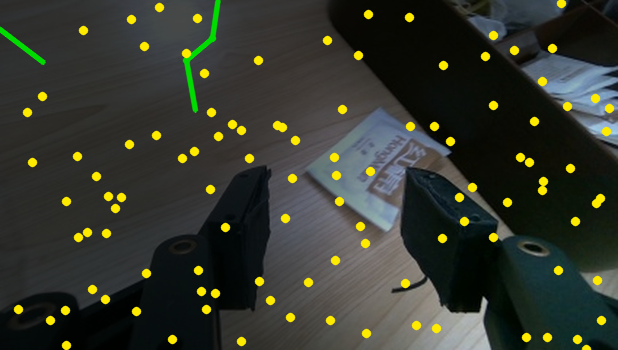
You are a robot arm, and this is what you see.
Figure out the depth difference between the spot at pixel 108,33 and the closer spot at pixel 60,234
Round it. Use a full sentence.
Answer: With the spot at pixel 60,234 set to zero depth, the spot at pixel 108,33 sits at 0.05 m.
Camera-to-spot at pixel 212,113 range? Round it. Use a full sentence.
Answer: The distance between the lens and the spot at pixel 212,113 is 0.17 m.
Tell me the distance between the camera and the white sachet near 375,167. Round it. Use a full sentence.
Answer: The camera depth at the white sachet near 375,167 is 0.16 m.
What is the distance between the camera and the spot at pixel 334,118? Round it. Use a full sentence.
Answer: Along the camera's viewing axis, the spot at pixel 334,118 is 0.18 m out.
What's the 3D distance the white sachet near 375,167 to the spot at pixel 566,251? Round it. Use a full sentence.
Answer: The real-world distance between the white sachet near 375,167 and the spot at pixel 566,251 is approximately 0.10 m.
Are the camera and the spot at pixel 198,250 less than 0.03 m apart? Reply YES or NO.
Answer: NO
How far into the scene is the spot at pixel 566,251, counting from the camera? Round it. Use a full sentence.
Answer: Relative to the camera, the spot at pixel 566,251 sits at a depth of 0.15 m.
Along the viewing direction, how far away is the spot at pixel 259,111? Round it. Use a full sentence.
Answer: The camera depth at the spot at pixel 259,111 is 0.18 m.
